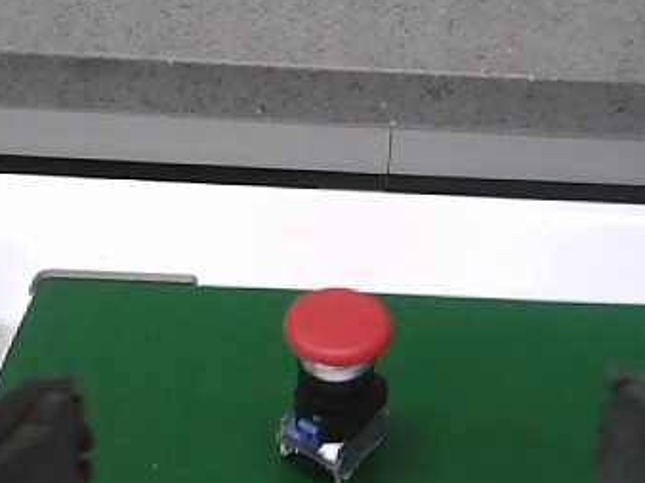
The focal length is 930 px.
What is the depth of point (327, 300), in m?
0.350
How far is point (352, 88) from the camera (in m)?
0.567
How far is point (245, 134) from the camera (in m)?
0.601
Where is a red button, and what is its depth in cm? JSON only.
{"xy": [336, 327], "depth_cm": 33.8}
